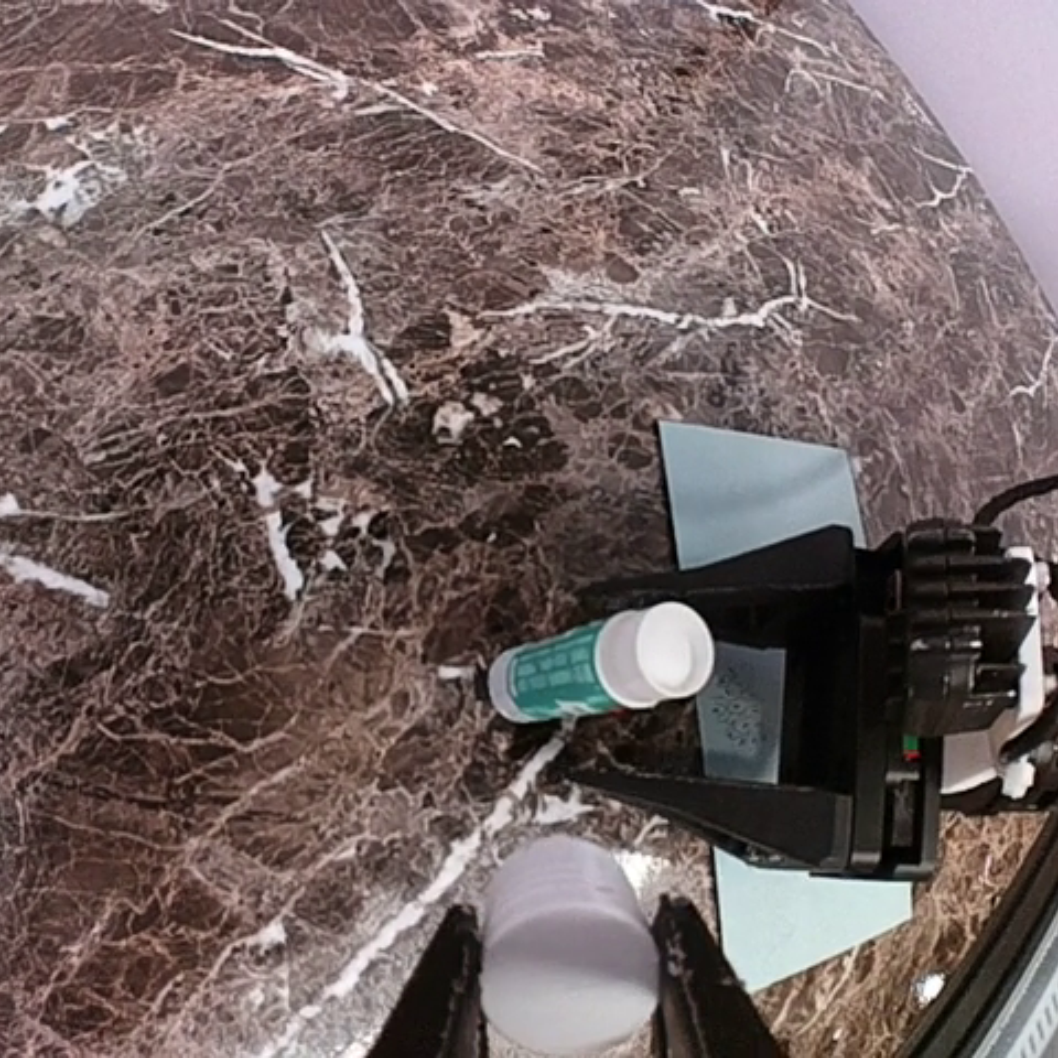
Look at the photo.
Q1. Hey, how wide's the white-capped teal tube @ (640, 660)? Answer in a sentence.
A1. That'd be about 21 mm.

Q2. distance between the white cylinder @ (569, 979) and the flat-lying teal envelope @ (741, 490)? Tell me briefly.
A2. Estimated: 241 mm.

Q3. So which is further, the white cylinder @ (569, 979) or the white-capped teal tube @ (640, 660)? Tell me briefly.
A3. the white-capped teal tube

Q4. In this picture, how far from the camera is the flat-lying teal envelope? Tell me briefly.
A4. 299 mm or so.

